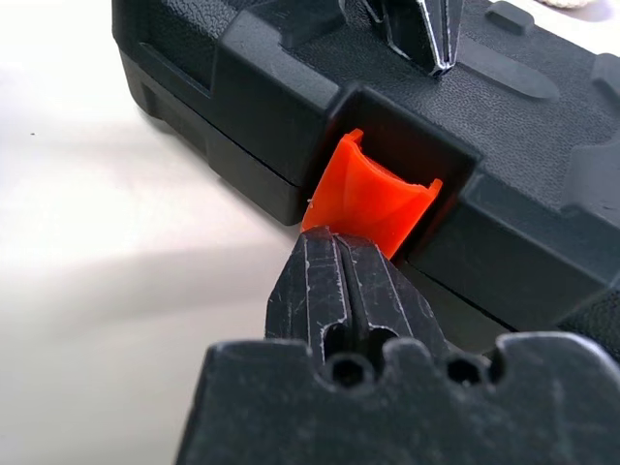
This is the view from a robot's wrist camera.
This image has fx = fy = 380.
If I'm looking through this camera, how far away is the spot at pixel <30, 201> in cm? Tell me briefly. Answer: Close to 12.0cm.
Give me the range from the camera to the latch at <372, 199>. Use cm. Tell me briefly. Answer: Looks like 8.7cm.
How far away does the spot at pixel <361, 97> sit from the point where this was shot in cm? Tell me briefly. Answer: The spot at pixel <361, 97> sits about 9.3cm away.
